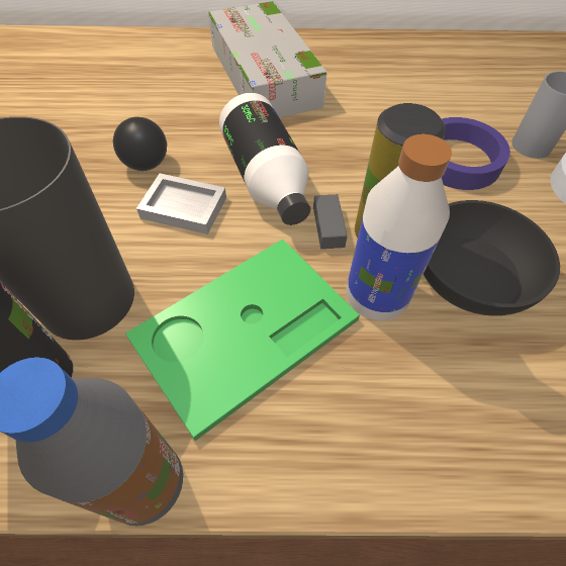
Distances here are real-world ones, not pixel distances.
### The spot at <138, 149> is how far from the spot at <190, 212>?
Approximately 8.6 centimeters

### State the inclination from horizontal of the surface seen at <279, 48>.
Approximately 0°

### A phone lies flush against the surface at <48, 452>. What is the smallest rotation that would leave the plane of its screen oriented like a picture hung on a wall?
Approximately 23°

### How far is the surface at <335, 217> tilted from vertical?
Approximately 90°

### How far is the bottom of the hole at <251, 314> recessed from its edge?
Approximately 0.8 centimeters

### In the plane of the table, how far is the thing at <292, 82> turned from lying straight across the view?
Approximately 69°

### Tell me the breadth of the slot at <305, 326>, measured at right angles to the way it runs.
Approximately 2.5 centimeters

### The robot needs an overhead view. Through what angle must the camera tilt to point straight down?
Approximately 34°

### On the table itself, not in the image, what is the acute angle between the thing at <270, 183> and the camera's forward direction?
Approximately 21°

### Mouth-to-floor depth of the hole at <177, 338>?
Approximately 0.6 centimeters

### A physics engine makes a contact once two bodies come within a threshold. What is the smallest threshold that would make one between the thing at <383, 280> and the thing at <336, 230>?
Approximately 3.0 centimeters

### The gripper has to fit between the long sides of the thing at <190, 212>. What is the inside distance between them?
Approximately 4.0 centimeters

